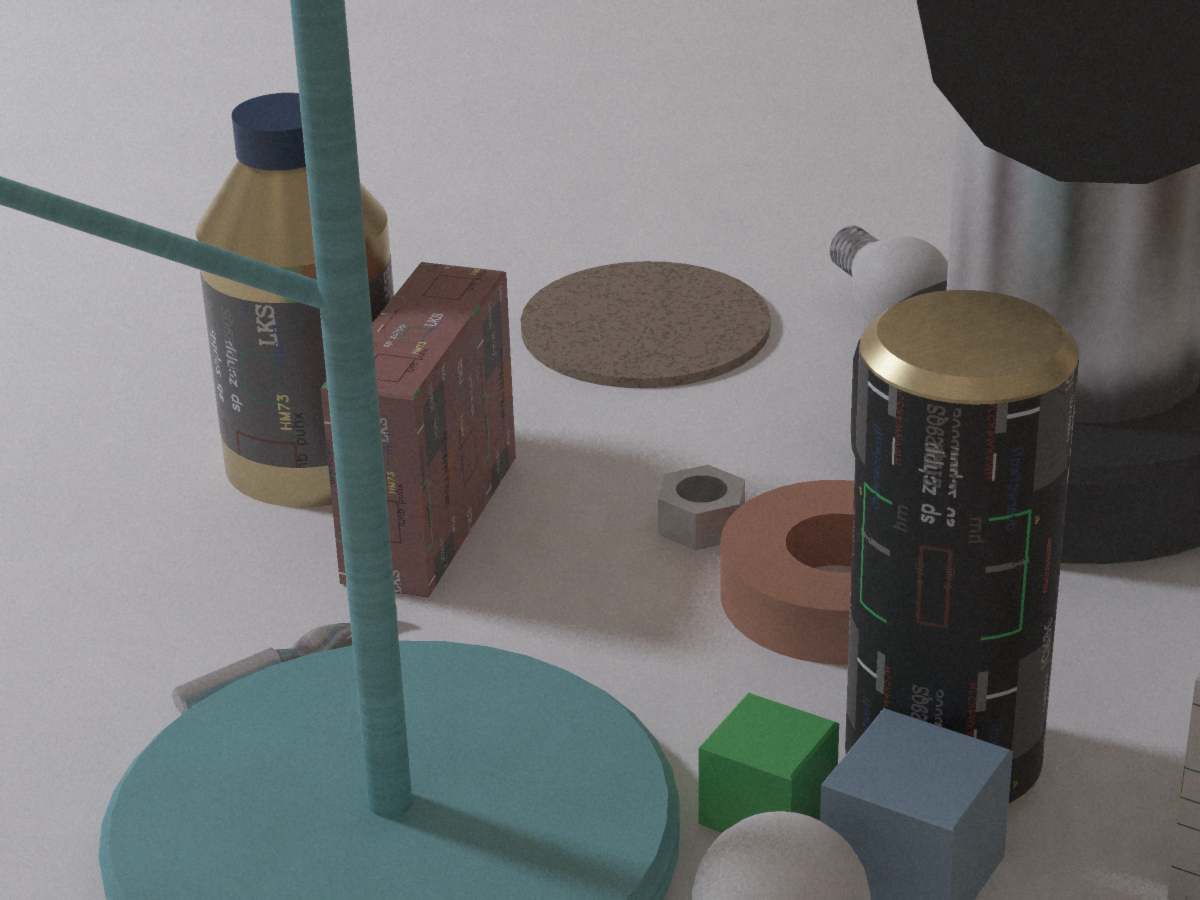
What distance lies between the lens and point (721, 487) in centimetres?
75.1

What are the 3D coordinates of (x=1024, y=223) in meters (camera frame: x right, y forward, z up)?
(0.126, 0.707, 0.067)

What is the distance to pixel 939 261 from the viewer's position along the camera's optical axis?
839mm

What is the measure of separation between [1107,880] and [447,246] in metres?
0.420

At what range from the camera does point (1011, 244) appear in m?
0.713

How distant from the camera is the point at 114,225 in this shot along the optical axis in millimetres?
527

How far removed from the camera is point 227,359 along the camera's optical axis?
2.459 feet

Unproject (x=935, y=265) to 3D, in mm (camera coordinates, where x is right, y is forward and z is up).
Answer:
(118, 837, 65)

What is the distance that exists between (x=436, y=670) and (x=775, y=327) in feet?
0.822

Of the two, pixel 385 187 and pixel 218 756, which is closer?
pixel 218 756

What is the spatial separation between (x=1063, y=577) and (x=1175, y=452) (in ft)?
0.166

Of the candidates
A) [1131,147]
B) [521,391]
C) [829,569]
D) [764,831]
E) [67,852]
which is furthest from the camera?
[521,391]

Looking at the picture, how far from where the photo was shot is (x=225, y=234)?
0.730 m

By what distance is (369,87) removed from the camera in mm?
1070

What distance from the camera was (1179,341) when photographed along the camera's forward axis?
2.388 feet

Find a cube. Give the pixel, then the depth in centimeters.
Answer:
(764, 763), 60.6 centimeters

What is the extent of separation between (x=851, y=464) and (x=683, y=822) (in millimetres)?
189

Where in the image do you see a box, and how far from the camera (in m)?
(438,415), 0.708 m

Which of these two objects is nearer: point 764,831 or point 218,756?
point 764,831
